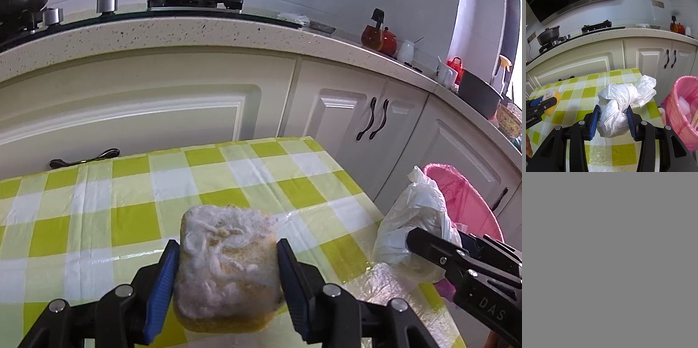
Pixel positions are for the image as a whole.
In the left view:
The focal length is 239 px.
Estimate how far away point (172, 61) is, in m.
0.293
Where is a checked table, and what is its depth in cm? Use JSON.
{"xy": [56, 219], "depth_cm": 24.2}
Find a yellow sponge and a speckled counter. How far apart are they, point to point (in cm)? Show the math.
Yellow sponge: at (227, 276), depth: about 10.0 cm
Speckled counter: at (152, 33), depth: about 23.8 cm
Offset in the image plane: about 24.6 cm
Depth offset = 23.8 - 10.0 = 13.8 cm
Distance = sqrt(offset in the image plane^2 + depth offset^2) = sqrt(24.6^2 + 13.8^2) = 28.2 cm
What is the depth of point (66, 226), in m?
0.237
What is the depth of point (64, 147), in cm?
31.6
